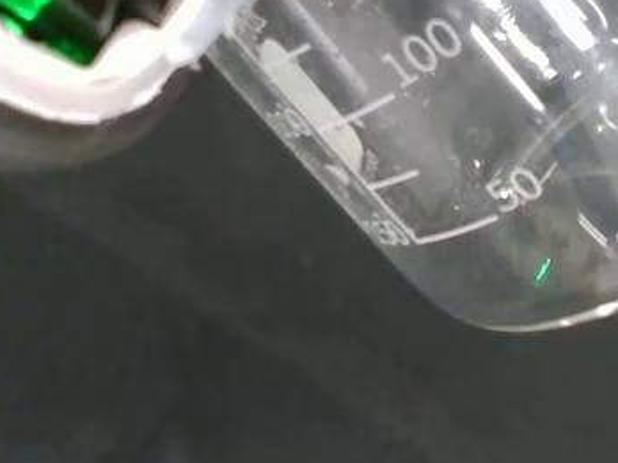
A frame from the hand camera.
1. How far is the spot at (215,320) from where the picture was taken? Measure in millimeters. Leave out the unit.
290
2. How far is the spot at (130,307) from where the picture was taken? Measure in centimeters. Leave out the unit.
28.4
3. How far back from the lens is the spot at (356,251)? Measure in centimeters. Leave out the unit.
30.4
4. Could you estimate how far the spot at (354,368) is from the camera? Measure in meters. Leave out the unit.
0.299
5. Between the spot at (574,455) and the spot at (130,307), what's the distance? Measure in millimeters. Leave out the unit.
135
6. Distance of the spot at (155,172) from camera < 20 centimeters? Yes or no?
No
